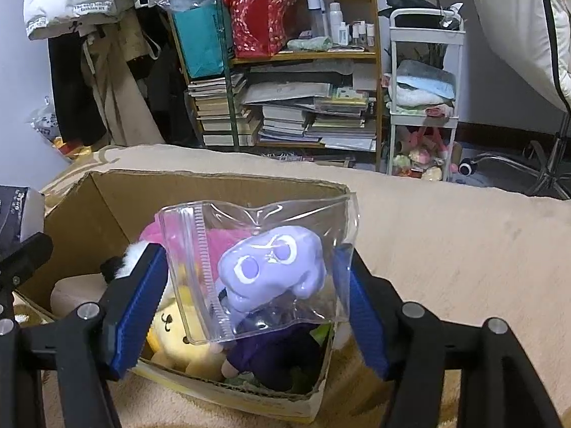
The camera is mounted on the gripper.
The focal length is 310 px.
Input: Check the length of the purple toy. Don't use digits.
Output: Four centimetres
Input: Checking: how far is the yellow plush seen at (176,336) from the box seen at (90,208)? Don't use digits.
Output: Sixteen centimetres
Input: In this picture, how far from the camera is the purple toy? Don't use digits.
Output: Eleven centimetres
